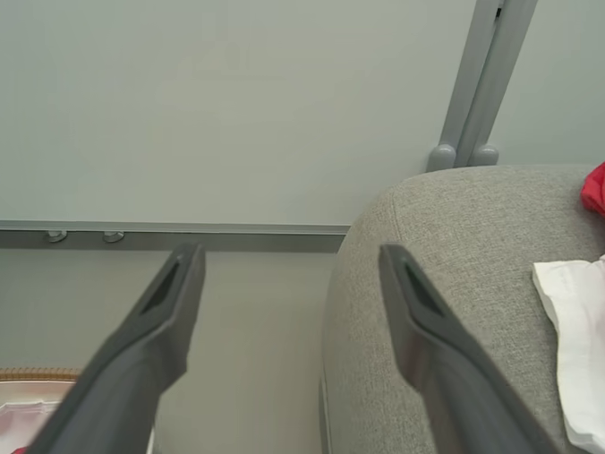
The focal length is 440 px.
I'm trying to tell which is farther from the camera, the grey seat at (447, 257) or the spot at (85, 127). The spot at (85, 127).
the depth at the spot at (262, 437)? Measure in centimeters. 53.2 cm.
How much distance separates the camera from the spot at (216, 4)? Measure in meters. 0.527 m.
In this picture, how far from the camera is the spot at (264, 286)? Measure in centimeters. 73.0 cm.
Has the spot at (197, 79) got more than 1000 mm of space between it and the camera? No.
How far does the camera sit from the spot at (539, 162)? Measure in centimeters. 69.5 cm.
